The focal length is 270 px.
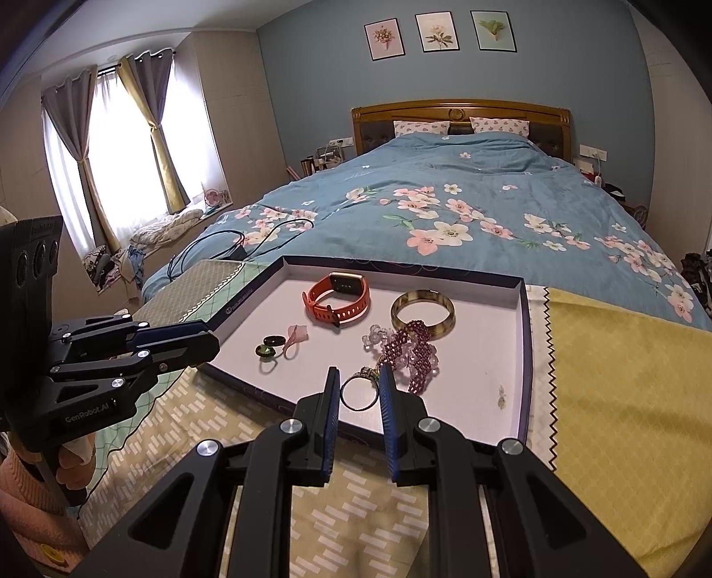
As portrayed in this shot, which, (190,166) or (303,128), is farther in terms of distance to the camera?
(303,128)

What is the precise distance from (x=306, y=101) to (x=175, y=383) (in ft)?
9.190

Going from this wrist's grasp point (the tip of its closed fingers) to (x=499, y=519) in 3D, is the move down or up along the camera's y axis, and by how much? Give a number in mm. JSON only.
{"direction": "down", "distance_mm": 22}

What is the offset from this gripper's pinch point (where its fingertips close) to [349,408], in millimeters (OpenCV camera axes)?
(-7, 39, 66)

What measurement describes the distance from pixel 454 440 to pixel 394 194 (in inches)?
28.75

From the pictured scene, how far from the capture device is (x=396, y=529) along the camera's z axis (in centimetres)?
11.9

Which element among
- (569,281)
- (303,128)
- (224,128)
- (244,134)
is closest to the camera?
(569,281)

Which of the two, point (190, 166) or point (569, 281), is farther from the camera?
point (190, 166)

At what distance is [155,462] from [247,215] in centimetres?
104.5

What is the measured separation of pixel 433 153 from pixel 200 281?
57.69 inches

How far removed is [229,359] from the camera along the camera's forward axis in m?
0.256

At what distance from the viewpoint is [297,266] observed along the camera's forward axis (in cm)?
35.5

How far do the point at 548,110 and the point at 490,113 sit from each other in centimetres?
47.3

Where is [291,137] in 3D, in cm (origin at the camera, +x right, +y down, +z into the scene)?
(-69.5, -179.1, 241.1)

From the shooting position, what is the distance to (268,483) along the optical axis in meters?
0.054

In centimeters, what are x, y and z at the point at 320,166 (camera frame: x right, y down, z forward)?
(-34.1, -130.0, 225.2)

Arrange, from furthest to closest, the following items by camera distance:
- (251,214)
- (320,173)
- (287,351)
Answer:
(320,173) → (251,214) → (287,351)

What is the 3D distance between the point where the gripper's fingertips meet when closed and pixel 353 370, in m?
0.096

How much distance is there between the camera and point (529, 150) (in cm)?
122.8

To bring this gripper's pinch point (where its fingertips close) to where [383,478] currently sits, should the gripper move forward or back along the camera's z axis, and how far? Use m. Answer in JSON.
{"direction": "forward", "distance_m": 0.020}

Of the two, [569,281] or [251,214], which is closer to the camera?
[569,281]

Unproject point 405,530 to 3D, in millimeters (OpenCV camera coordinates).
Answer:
(28, 129, 118)

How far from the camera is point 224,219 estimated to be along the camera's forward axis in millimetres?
1032

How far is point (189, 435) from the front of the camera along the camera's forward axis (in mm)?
186

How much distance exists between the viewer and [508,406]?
169mm

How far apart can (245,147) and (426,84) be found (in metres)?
1.734

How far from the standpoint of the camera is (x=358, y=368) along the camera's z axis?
8.85 inches
